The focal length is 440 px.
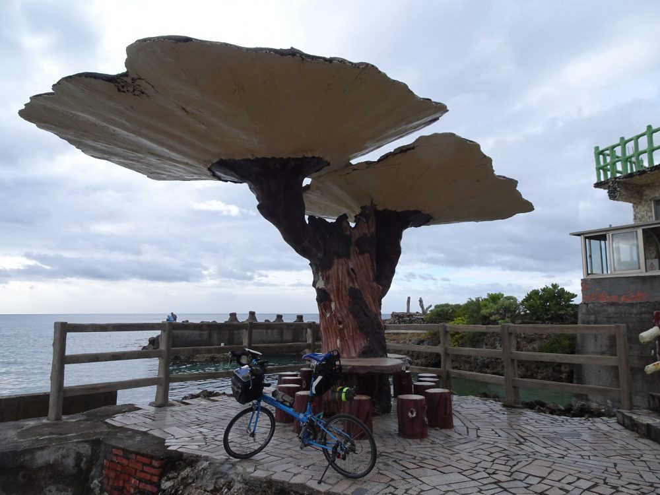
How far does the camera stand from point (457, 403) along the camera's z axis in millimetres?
7453

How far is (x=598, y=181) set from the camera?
17.7m

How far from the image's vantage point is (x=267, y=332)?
37875mm

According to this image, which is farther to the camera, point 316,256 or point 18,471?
point 316,256

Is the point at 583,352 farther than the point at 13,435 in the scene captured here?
Yes

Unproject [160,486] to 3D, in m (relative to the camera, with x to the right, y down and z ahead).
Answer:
(-1.67, 2.35, 4.30)

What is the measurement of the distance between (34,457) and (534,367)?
17.8 metres

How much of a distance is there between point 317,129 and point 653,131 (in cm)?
1652

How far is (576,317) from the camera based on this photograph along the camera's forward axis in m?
17.8

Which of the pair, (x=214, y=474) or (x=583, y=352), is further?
(x=583, y=352)

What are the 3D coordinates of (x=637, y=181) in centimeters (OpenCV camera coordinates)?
(1173, -253, 1667)

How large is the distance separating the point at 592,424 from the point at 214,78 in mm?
6395

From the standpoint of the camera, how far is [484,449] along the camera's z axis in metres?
4.75

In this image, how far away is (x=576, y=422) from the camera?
6141 millimetres

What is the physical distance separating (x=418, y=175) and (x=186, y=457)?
15.0 feet

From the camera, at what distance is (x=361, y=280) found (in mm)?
6445

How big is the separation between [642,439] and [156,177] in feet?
25.1

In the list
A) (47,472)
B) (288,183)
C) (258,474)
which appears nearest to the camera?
(258,474)

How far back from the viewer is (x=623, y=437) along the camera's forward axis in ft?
17.3

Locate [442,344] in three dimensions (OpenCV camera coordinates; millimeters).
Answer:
(2119, 1821, 8242)

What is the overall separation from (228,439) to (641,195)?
18774mm

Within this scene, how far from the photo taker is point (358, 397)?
16.1 ft

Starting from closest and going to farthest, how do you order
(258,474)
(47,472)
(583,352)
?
(258,474)
(47,472)
(583,352)
